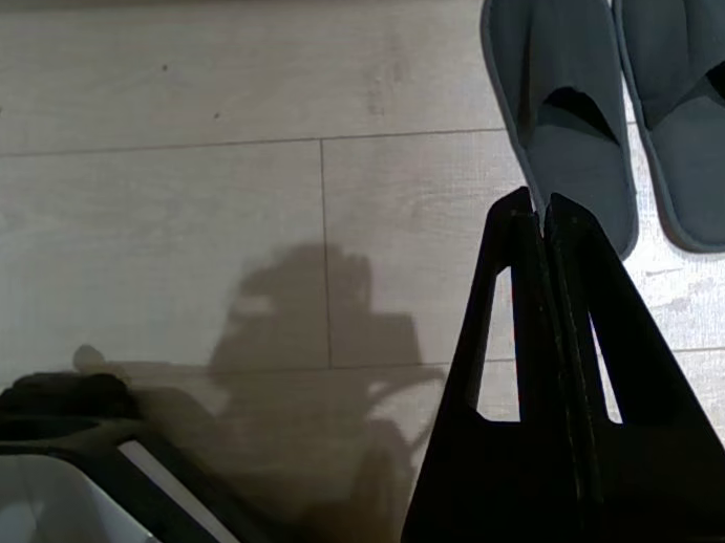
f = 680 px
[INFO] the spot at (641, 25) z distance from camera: 20.2 inches
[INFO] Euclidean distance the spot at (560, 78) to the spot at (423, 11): 6.2 inches
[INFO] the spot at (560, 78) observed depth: 18.7 inches
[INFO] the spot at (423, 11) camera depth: 22.5 inches
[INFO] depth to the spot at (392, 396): 23.0 inches
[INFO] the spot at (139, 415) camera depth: 24.6 inches
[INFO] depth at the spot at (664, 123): 20.4 inches
